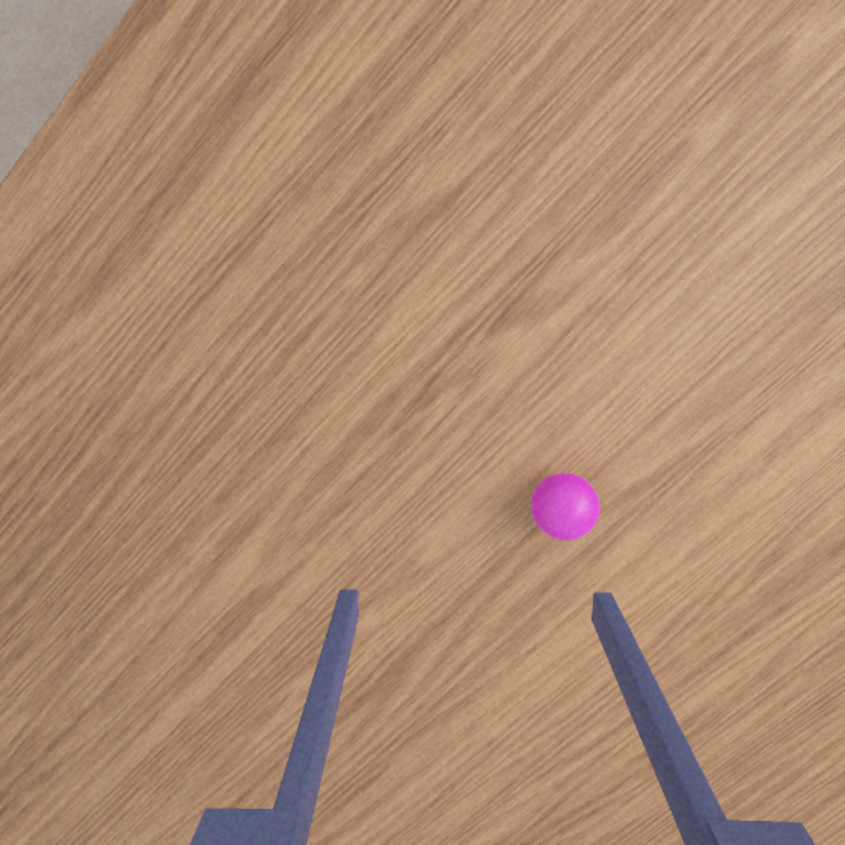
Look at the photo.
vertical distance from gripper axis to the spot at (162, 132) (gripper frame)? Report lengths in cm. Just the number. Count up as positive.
15
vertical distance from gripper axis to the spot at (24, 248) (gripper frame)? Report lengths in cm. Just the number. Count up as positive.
10
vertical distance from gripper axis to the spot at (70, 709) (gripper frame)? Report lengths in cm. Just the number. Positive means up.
-13
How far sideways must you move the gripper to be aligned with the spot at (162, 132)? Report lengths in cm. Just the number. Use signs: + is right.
-12
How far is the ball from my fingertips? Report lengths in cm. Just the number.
9
